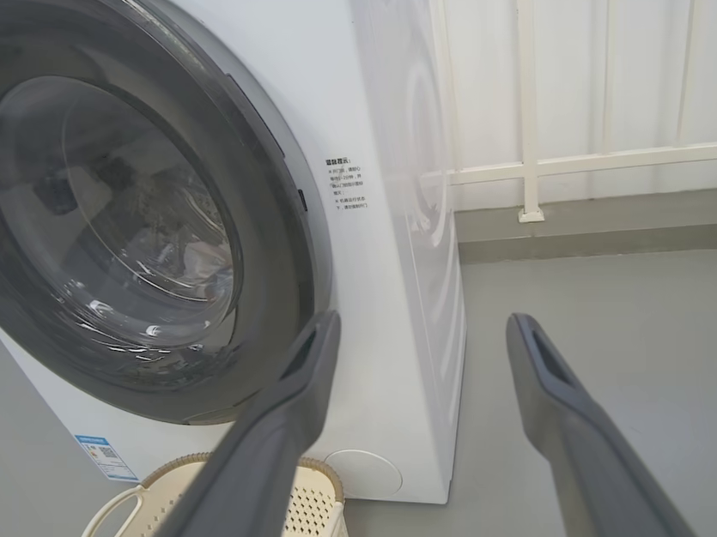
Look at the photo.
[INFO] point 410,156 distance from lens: 44.9 centimetres
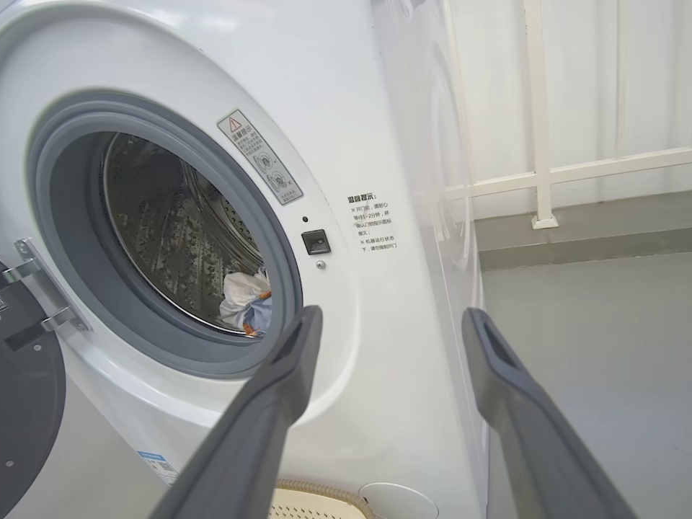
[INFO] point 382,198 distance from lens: 25.8 centimetres
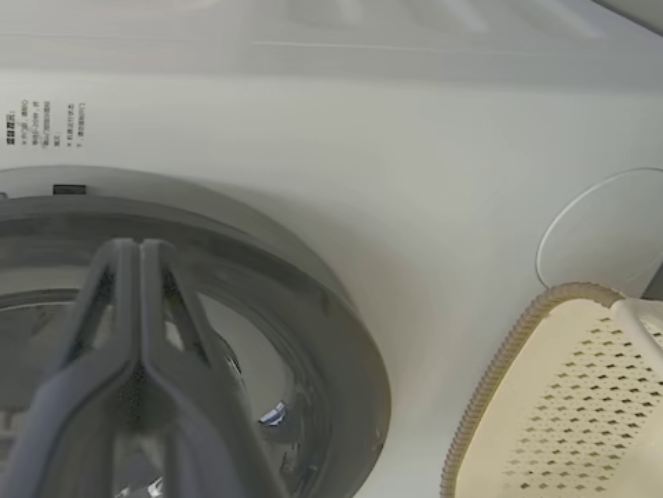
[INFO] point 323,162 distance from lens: 42.7 centimetres
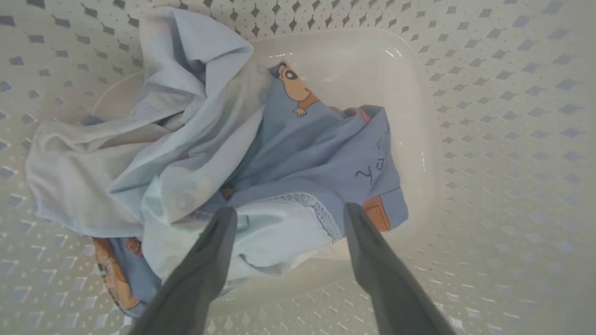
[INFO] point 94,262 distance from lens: 14.7 centimetres
